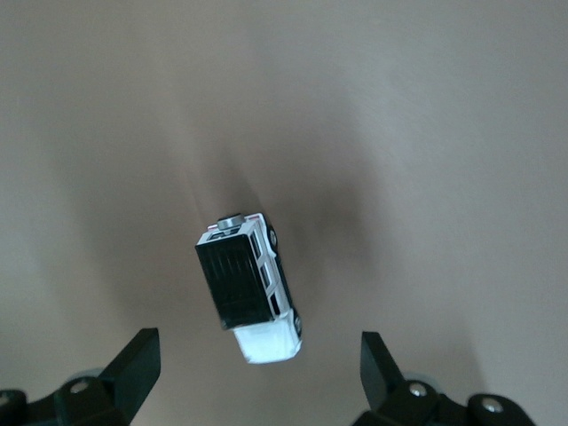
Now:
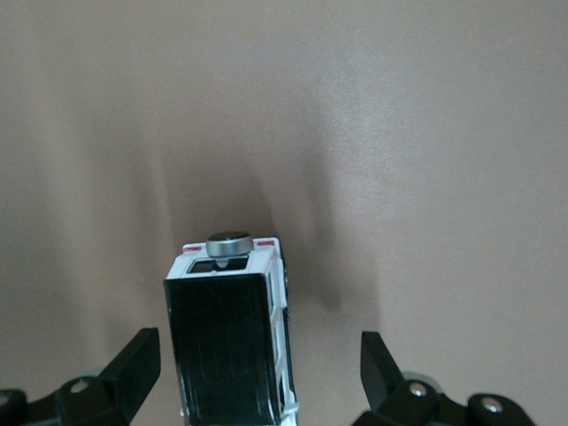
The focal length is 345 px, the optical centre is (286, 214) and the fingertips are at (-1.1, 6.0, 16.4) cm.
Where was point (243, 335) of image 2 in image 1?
[242, 269]
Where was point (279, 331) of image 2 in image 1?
[268, 268]
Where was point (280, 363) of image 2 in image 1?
[272, 286]
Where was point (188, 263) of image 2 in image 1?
[208, 235]
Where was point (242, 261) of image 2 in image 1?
[237, 229]
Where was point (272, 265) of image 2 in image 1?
[255, 229]
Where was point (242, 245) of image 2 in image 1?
[237, 220]
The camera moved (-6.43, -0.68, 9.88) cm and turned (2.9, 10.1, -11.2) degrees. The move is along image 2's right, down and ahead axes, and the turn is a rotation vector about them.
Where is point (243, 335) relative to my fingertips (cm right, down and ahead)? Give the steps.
In image 1: (242, 269)
Lens distortion: small
Without the rotation = (242, 269) rotated by (-2.9, -10.1, 11.2) degrees = (165, 273)
Disparity in x = 165 - 243 = -78 px
Pixels from centre = 165 - 286 = -121 px
Depth = (focal length * move right - pixels from centre * move ahead) / disparity = (345 * (-6.43) - (-121) * 9.88) / (-78) = (-2218.35 - (-1195.48)) / (-78) = -1022.87 / (-78) = 13.1 cm
Right of the camera = (x - centre x) * depth / focal length = (243 - 286) * 13.1 / 345 = -1.6 cm
Down from the camera = (y - centre y) * depth / focal length = (335 - 214) * 13.1 / 345 = 4.6 cm
From the fingertips = (right, down, depth) - fingertips = (-1.6, 4.6, 13.1) - (-1.1, 6.0, 16.4) = (-0.5, -1.4, -3.3) cm
Between the fingers? maybe
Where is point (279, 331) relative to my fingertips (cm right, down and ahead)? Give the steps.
In image 1: (268, 268)
Lens distortion: small
Without the rotation = (268, 268) rotated by (-2.9, -10.1, 11.2) degrees = (193, 277)
Disparity in x = 193 - 279 = -86 px
Pixels from centre = 193 - 286 = -93 px
Depth = (focal length * move right - pixels from centre * move ahead) / disparity = (345 * (-6.43) - (-93) * 9.88) / (-86) = (-2218.35 - (-918.84)) / (-86) = -1299.51 / (-86) = 15.1 cm
Right of the camera = (x - centre x) * depth / focal length = (279 - 286) * 15.1 / 345 = -0.3 cm
Down from the camera = (y - centre y) * depth / focal length = (331 - 214) * 15.1 / 345 = 5.1 cm
From the fingertips = (right, down, depth) - fingertips = (-0.3, 5.1, 15.1) - (-1.1, 6.0, 16.4) = (0.8, -0.9, -1.3) cm
Between the fingers? yes
